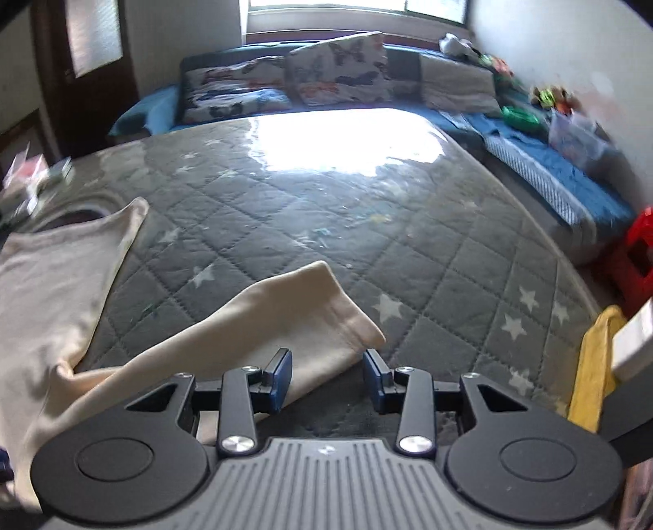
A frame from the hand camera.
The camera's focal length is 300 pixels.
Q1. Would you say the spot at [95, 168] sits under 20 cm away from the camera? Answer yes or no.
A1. No.

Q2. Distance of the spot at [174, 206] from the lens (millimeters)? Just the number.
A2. 284

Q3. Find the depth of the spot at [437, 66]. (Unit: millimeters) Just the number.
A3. 1522

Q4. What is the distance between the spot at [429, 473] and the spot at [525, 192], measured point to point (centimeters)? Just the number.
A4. 151.8

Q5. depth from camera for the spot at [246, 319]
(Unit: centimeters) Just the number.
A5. 15.8

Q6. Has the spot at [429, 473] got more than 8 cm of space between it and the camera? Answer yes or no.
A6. No.

